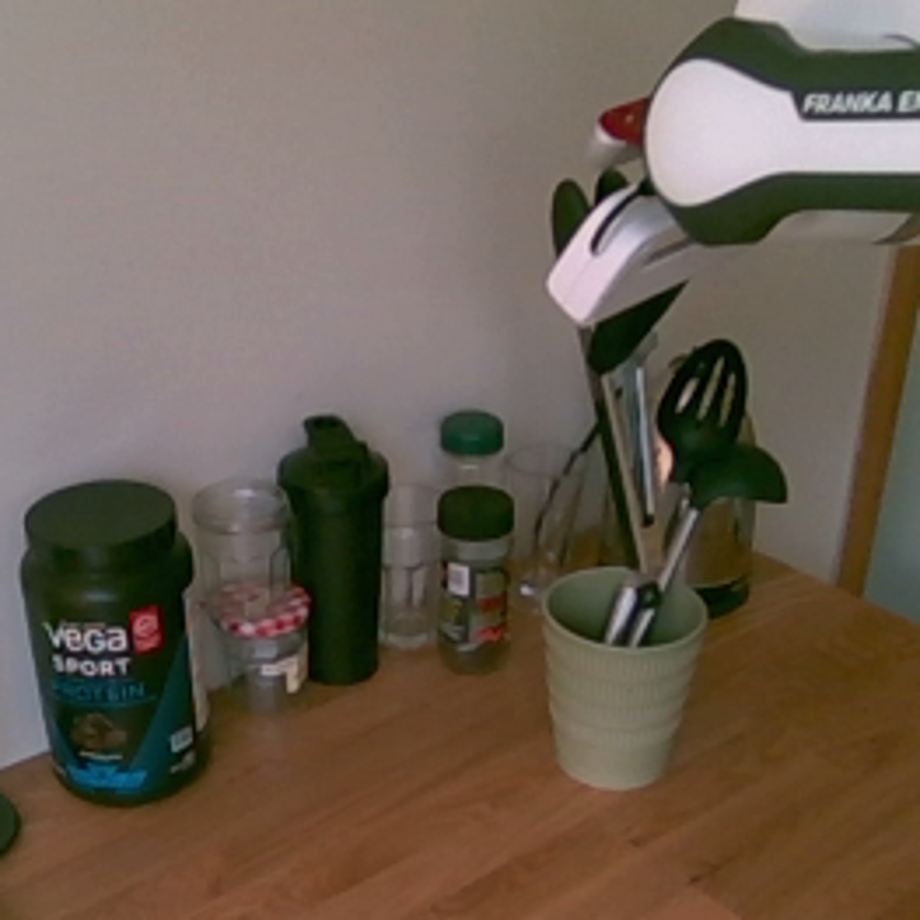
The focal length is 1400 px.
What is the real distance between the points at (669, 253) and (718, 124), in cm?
19.6
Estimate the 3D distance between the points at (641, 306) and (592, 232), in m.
0.106
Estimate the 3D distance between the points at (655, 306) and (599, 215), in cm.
12.9
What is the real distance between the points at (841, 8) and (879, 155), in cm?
16.3
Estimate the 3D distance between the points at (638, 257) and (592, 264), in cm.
2.5
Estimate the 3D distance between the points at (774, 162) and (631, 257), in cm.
17.5
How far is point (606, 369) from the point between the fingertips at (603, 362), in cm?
1.4
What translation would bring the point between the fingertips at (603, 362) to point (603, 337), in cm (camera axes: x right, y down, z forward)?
-0.5, -1.1, -2.7
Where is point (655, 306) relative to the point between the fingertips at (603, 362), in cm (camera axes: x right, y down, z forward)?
2.2, -2.5, -6.0
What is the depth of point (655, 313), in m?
0.903
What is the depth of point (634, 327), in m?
0.900
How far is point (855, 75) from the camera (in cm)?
56.7
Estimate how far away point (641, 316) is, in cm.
89.2
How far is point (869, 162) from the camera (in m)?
0.566
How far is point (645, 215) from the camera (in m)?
0.774
